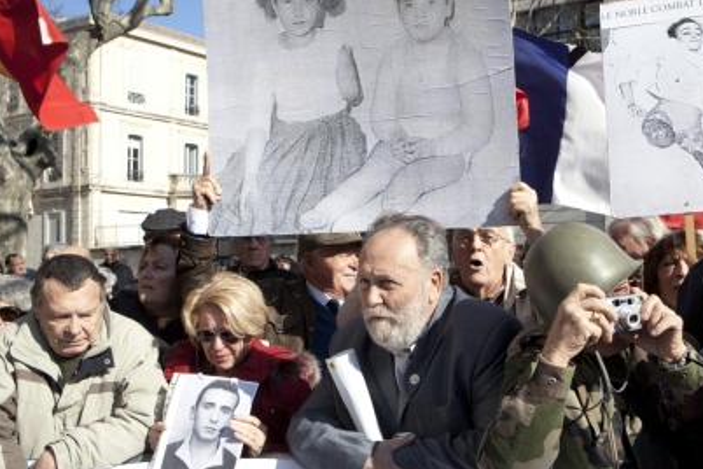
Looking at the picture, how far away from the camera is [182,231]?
4.69m

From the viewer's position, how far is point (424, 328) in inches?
111

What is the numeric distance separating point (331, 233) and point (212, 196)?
0.53 m

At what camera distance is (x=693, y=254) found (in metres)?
3.57

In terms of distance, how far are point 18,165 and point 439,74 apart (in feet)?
32.9

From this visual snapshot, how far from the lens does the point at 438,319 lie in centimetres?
285

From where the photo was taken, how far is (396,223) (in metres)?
2.92

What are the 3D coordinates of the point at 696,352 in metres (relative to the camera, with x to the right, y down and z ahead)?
(0.99, 0.34, 2.62)

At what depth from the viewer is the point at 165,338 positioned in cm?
465

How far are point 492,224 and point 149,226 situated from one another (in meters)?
2.09

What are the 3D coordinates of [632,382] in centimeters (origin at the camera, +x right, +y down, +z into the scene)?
(81, 43, 265)

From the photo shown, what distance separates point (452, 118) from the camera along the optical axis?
3.58 meters

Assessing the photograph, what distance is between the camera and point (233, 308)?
11.4 feet

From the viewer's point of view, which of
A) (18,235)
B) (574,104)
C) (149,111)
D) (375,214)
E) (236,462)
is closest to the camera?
(236,462)

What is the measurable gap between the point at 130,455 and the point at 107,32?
10.6 metres

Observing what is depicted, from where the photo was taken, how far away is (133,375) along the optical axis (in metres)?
3.39

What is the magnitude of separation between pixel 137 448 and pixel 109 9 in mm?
10846

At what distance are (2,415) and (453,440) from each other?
1620 millimetres

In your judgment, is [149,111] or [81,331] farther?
[149,111]

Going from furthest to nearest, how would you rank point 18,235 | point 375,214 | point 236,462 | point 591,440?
point 18,235
point 375,214
point 236,462
point 591,440

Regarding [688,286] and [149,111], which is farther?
[149,111]

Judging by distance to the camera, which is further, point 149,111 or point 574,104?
point 149,111

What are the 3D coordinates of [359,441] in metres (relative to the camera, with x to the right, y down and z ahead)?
(0.02, 0.62, 2.79)
